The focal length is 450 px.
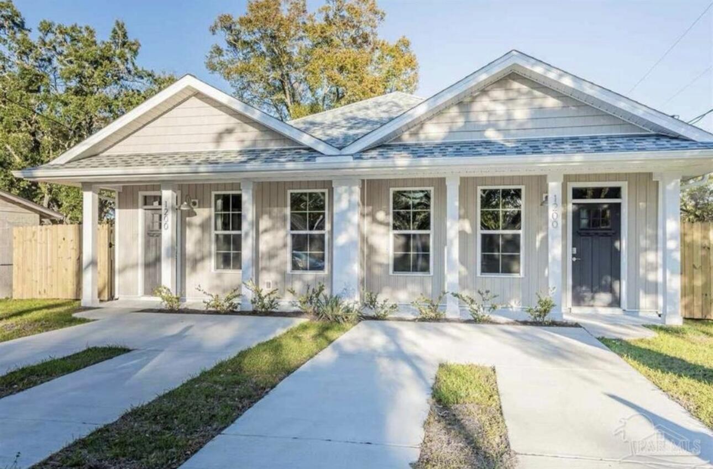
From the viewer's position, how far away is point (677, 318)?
24.6 feet

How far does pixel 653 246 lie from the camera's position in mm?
8328

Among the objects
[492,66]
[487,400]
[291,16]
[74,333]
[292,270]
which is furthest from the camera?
[291,16]

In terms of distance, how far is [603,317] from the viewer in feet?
26.2

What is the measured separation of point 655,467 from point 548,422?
0.78 meters

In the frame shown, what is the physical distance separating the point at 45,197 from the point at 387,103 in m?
17.2

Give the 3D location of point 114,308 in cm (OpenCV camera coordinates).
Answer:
(-491, 150, 920)

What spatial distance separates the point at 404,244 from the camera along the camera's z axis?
9.27m

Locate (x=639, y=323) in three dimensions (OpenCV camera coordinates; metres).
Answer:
(4.72, 1.48, 7.54)

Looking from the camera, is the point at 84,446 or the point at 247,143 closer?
the point at 84,446

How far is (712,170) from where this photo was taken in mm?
7738

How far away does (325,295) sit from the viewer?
9.08m

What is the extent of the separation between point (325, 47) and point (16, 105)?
1465 cm

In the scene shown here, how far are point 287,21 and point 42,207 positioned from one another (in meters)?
17.1

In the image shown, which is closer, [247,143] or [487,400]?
[487,400]

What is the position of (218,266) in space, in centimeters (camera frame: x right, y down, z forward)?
(-306, 71, 999)

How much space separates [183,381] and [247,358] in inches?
34.8

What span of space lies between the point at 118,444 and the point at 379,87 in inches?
840

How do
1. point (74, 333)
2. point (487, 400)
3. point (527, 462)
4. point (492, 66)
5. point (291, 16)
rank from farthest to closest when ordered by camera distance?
1. point (291, 16)
2. point (492, 66)
3. point (74, 333)
4. point (487, 400)
5. point (527, 462)

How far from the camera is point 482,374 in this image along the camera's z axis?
15.4 ft

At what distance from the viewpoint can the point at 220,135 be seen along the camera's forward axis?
951cm

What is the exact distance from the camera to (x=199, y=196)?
32.9 feet

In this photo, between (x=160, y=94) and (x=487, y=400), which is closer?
(x=487, y=400)
